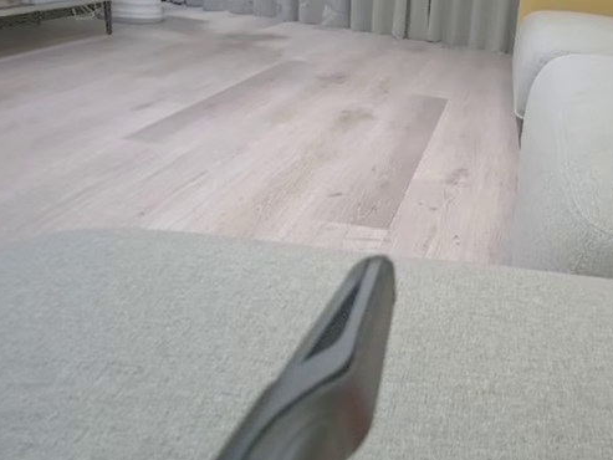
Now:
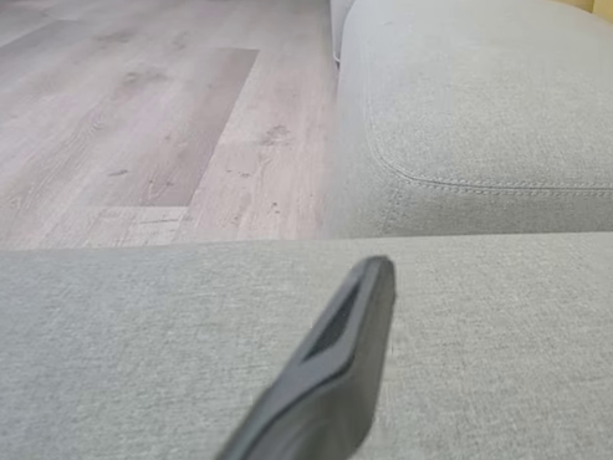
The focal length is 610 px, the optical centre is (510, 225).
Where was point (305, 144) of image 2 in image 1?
[483, 187]
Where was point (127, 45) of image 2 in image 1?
[342, 85]
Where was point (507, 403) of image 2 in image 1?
out of view
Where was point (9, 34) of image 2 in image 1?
[252, 68]
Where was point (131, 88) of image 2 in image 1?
[344, 124]
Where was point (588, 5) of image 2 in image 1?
out of view
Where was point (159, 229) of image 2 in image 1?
[365, 245]
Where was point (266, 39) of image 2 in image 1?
[454, 89]
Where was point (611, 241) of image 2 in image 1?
out of view
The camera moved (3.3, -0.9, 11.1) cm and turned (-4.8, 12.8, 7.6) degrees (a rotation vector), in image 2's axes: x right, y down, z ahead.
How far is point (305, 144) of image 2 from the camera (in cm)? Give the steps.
Match in image 1: (483, 187)
Lens distortion: small
Corrected for the turn = (483, 187) rotated by (4.8, -12.8, -7.6) degrees = (334, 146)
Disparity in x = 334 - 305 = 29 px
Pixels from centre = 334 - 510 = -176 px
Depth = (focal length · move right - pixels from centre · move ahead) / disparity = (610 · 3.3 - (-176) · 11.1) / 29 = (2013 - (-1953.6)) / 29 = 3966.6 / 29 = 136.8 cm
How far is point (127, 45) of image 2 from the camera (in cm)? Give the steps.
Match in image 1: (342, 85)
Lens distortion: too large to triangulate
Estimated depth ≈ 190.9 cm
